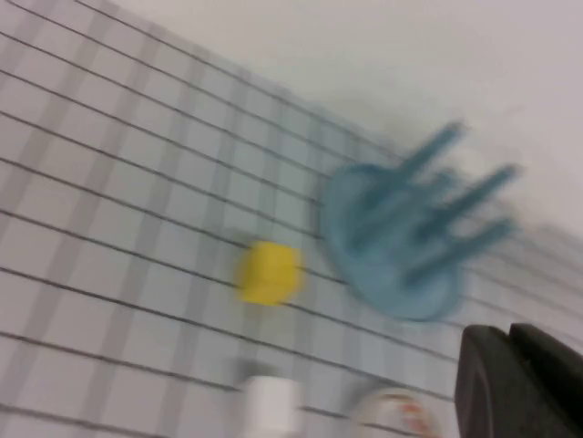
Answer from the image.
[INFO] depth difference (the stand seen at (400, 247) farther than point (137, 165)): 118 mm
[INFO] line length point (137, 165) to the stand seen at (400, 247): 300 mm
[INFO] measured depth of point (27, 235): 411 mm
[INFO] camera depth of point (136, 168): 507 mm
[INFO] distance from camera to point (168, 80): 606 mm
